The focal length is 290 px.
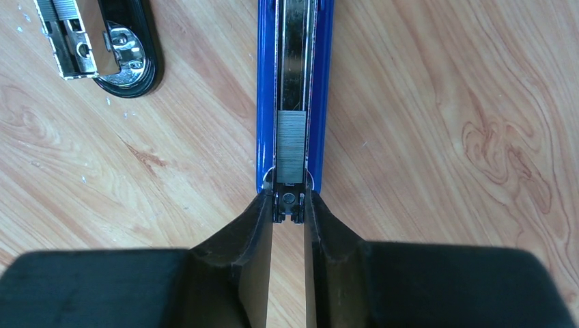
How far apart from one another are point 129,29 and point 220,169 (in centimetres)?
8.1

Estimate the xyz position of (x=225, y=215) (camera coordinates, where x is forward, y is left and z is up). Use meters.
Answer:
(0.182, 0.038, -0.033)

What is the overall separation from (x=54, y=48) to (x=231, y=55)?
0.070 metres

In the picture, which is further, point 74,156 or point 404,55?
point 74,156

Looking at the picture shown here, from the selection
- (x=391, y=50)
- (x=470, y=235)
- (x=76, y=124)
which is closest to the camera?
(x=391, y=50)

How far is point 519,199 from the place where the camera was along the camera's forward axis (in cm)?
17.2

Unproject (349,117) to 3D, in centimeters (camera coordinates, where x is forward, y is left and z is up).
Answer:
(15.4, -3.3, 2.3)

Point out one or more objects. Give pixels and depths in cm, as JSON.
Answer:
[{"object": "opened blue stapler", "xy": [323, 82], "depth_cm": 13.9}]

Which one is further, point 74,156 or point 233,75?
point 74,156

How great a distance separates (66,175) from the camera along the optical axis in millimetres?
174

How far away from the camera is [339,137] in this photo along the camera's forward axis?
15.9 cm

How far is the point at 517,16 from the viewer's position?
132mm

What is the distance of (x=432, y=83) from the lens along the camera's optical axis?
146 millimetres

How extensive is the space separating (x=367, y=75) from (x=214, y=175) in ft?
0.328

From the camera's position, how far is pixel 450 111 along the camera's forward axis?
0.496ft

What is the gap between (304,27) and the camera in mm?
113

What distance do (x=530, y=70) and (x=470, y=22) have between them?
0.041 metres

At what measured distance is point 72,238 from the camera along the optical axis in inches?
7.62
